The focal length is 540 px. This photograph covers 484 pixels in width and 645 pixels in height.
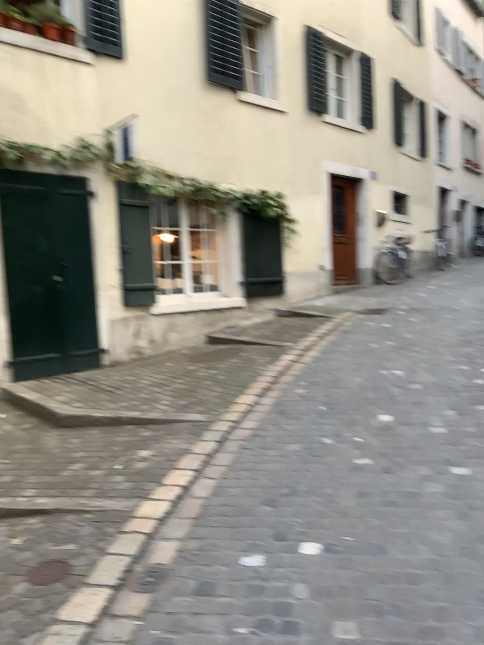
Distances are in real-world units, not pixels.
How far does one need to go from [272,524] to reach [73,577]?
973 millimetres

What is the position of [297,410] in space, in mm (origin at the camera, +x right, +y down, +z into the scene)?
(436, 722, 4336)

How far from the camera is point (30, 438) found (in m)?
4.27

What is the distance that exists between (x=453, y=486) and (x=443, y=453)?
0.41m

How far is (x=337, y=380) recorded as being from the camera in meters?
4.98

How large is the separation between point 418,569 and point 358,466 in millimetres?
1004

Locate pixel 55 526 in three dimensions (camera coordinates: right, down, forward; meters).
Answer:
(-0.99, 1.09, 2.86)

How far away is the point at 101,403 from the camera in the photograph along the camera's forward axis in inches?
190

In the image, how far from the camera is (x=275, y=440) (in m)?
3.80

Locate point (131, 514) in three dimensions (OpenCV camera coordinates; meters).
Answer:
(-0.61, 1.05, 2.93)

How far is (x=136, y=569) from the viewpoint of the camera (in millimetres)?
2473

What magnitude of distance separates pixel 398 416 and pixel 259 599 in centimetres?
213

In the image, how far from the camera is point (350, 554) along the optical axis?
243cm

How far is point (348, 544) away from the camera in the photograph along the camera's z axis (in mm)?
2502

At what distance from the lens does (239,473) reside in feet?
11.0

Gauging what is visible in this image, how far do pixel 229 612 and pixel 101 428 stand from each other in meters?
2.45

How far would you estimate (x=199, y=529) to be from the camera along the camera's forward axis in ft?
9.09
